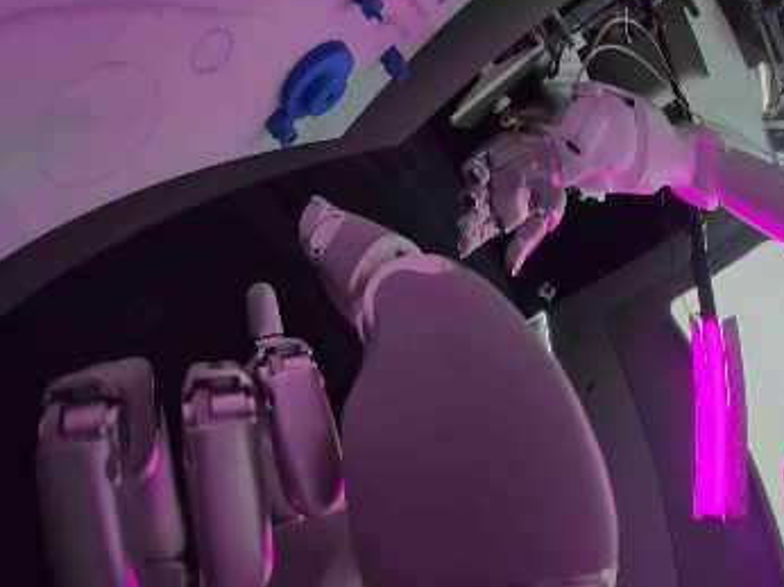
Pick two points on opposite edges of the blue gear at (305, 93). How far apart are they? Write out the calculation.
Real size ~ 7.8 cm
Edges: (269, 130), (349, 50)
Apparent size = sqrt((349 - 269)**2 + (130 - 50)**2) = 113 px
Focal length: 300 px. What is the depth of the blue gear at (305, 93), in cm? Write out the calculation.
Depth = focal length * real size / apparent size = 300 * 7.8 / 113 = 20.7 cm
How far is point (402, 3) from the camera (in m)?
0.179
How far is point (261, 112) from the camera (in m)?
0.196
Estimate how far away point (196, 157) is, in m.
0.181
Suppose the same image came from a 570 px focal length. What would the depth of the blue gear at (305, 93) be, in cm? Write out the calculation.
Depth = focal length * real size / apparent size = 570 * 7.8 / 113 = 39.3 cm
